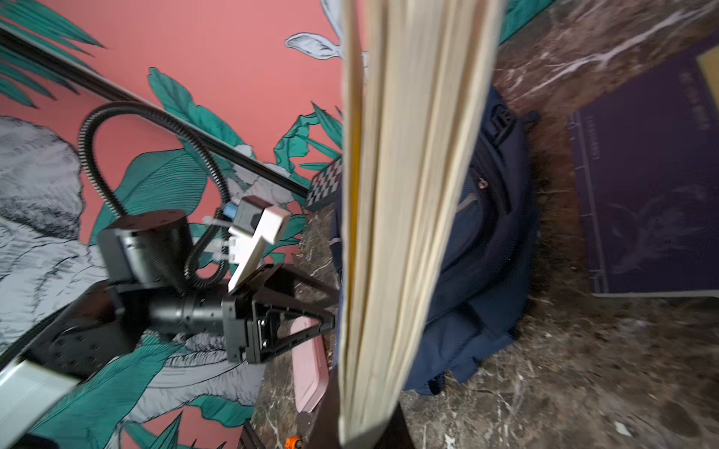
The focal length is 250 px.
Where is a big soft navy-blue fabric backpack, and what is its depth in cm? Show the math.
Position in the image: (483, 283)
Endpoints: (455, 377), (525, 135)
Size in pixels = sqrt((525 - 455)^2 + (377 - 135)^2) = 252 px
Actual size: about 26.0 cm
Depth = focal length * actual size / size in pixels = 250 * 26.0 / 252 = 25.8 cm
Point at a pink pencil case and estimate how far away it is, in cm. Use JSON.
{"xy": [311, 370], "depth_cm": 47.8}
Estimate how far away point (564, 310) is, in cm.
22.7
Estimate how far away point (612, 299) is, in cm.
20.4
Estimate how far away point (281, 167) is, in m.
0.887
